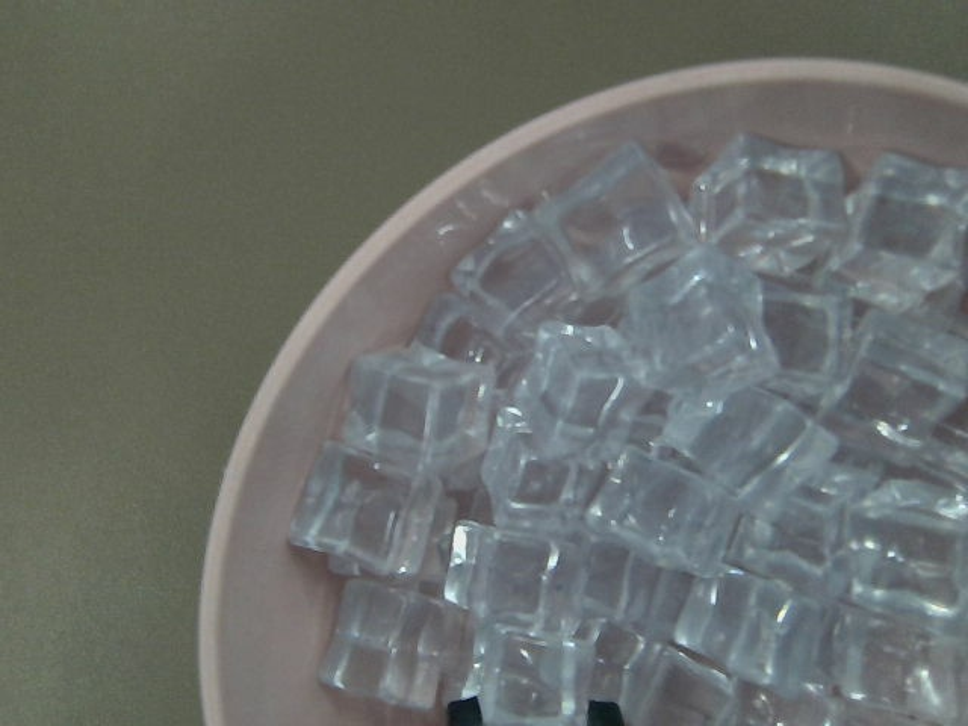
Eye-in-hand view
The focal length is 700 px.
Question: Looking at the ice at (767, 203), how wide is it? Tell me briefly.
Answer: roughly 32 mm

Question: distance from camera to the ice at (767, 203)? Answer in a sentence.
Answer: It's about 143 mm away.

